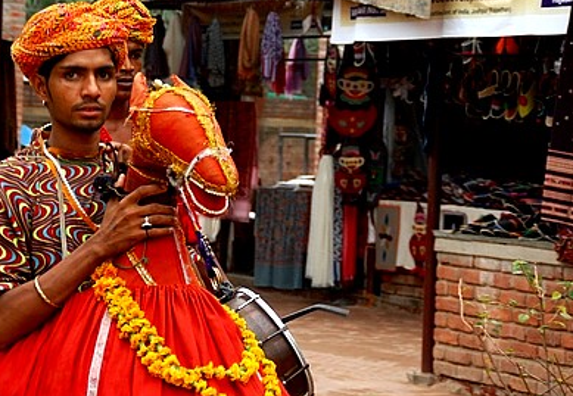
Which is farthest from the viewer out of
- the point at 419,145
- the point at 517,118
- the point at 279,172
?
the point at 279,172

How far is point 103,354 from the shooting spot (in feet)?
10.2

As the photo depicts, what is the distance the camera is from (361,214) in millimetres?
13073

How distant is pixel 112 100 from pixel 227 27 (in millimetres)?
10738

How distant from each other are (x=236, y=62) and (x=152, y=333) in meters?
11.0

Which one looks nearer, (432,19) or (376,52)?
(432,19)

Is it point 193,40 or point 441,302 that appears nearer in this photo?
point 441,302

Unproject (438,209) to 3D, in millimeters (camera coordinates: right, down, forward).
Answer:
(908, 71, 8908)

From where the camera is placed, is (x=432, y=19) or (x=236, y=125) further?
(x=236, y=125)

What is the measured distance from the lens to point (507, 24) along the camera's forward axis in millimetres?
7948

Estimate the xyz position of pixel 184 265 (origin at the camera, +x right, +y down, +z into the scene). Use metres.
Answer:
(-0.23, 0.15, 3.28)

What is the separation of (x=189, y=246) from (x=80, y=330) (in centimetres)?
37

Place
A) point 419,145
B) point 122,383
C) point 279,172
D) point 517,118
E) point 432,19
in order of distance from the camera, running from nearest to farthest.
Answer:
point 122,383
point 432,19
point 517,118
point 419,145
point 279,172

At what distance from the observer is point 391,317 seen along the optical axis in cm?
1247

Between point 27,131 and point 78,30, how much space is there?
9.56 metres

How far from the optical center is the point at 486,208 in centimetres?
1112

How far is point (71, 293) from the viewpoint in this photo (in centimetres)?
318

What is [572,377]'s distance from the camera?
788cm

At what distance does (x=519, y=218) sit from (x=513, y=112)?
2406 millimetres

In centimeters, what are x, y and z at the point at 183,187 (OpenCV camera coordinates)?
(-22, -2, 314)

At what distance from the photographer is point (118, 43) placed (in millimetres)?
3360

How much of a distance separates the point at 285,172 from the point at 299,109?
1477 mm

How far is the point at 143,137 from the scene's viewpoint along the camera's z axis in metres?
3.14
